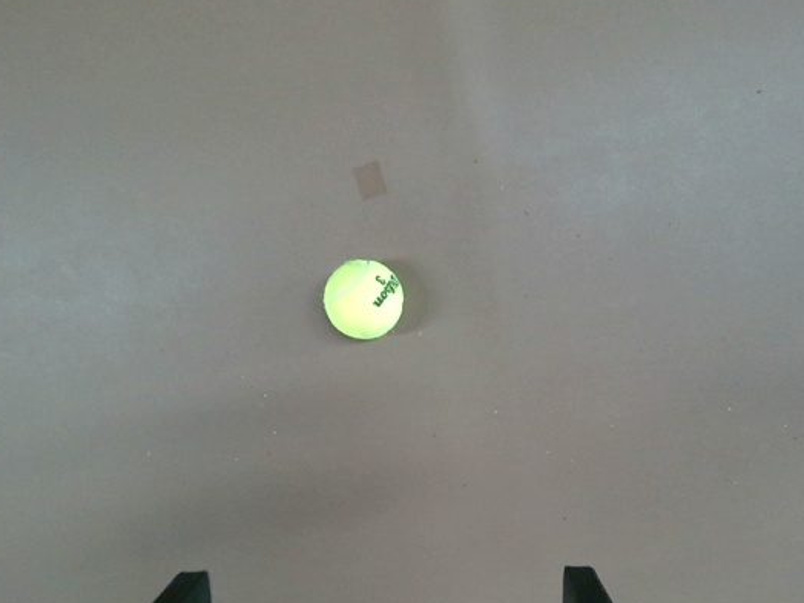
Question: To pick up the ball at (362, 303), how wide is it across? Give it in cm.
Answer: 6.8 cm

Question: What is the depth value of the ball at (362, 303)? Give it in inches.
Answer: 19.3 in

